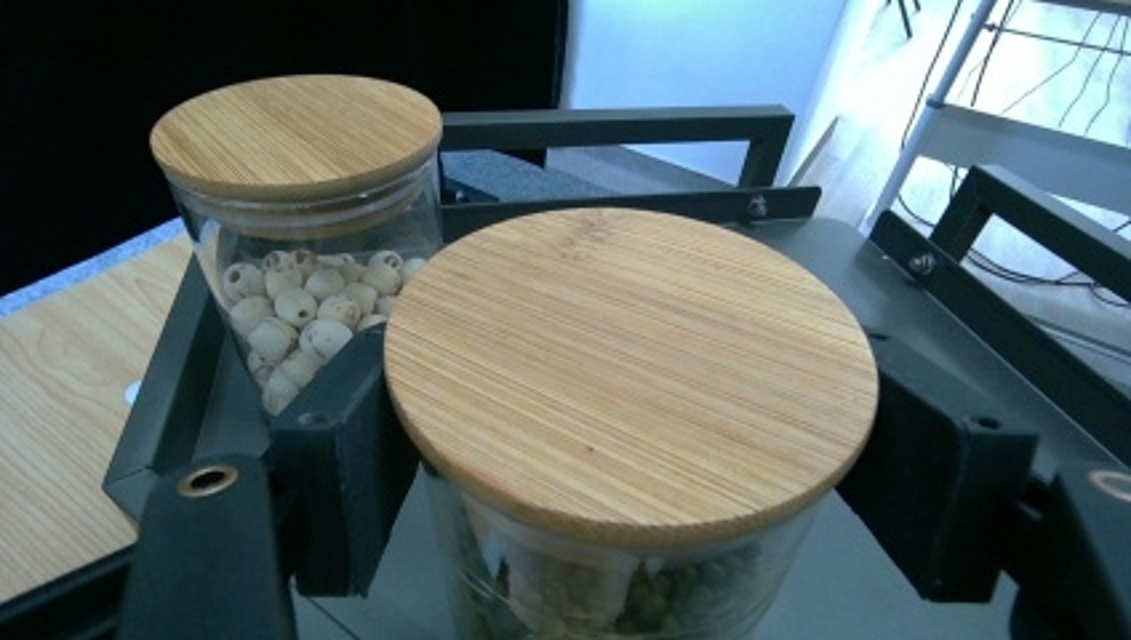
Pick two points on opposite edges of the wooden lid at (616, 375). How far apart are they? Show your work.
Actual size ~ 5.3 cm
Edges: (391, 330), (867, 426)
Size in the image = sqrt((867 - 391)**2 + (426 - 330)**2) = 486 px
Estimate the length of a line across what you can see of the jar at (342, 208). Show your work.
Actual size ~ 6.2 cm
Edges: (204, 270), (436, 167)
Size in the image = sqrt((436 - 204)**2 + (270 - 167)**2) = 254 px
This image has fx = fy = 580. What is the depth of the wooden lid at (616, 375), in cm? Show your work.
Distance from the camera = focal length * actual size / size in the image = 580 * 5.3 / 486 = 6.3 cm
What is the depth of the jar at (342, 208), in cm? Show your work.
Distance from the camera = focal length * actual size / size in the image = 580 * 6.2 / 254 = 14.2 cm
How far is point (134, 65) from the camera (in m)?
0.964
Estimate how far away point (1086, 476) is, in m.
0.062
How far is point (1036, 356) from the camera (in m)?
0.214
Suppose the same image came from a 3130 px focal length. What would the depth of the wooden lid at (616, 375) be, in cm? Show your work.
Distance from the camera = focal length * actual size / size in the image = 3130 * 5.3 / 486 = 34.1 cm
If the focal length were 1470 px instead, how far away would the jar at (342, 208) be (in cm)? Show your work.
Distance from the camera = focal length * actual size / size in the image = 1470 * 6.2 / 254 = 35.9 cm
